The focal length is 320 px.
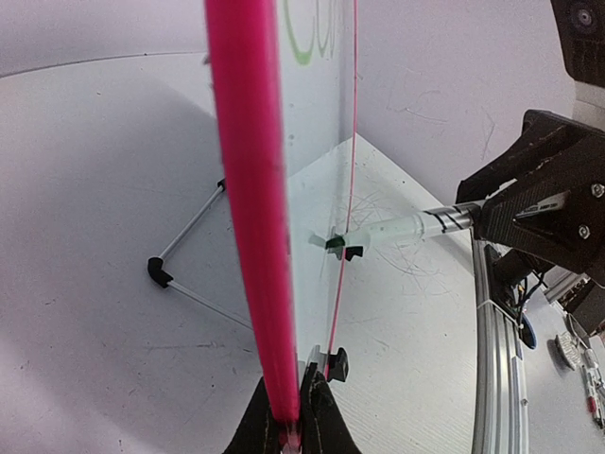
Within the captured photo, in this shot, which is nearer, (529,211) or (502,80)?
(529,211)

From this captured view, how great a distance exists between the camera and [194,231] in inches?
11.05

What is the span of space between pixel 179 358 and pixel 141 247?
0.096m

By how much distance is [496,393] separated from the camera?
12.16 inches

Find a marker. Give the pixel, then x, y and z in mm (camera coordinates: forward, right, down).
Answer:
(402, 228), at (112, 39, 3)

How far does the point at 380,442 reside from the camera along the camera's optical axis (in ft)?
0.715

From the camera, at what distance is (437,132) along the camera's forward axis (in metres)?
0.645

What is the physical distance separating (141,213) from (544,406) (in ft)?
2.038

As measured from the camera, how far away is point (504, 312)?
45.6 centimetres

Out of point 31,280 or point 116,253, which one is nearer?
point 31,280

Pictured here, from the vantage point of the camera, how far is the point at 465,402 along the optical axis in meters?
0.291

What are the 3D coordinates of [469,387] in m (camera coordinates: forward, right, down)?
(0.311, 0.210, 0.199)

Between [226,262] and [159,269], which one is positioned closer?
[159,269]

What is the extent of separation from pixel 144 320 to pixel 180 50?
1.934ft

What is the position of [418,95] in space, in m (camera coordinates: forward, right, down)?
(0.628, 0.269, -0.273)

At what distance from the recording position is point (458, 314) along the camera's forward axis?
40.6 centimetres

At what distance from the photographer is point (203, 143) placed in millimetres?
382

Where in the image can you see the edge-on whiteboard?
[317, 123]

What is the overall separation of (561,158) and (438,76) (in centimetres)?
59.4
